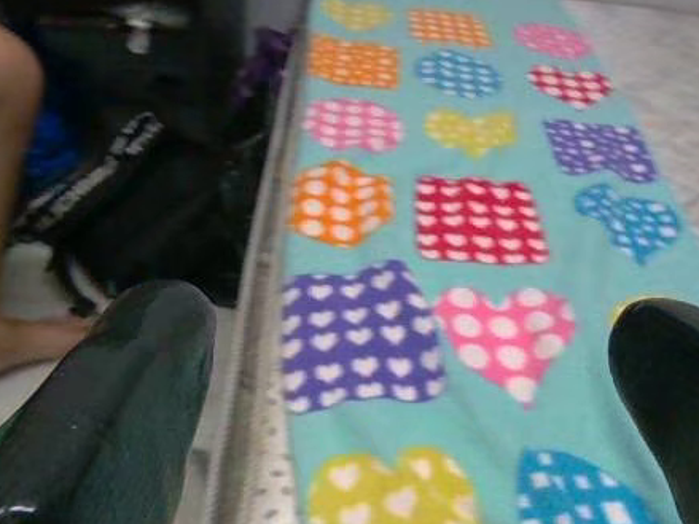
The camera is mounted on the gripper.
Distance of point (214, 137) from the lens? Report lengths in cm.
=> about 102.3 cm
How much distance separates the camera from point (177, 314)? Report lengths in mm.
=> about 89 mm
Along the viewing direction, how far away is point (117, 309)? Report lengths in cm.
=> about 8.8 cm
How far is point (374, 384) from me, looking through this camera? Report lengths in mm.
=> about 491 mm
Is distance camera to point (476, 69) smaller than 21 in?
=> no
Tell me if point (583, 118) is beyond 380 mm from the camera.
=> yes
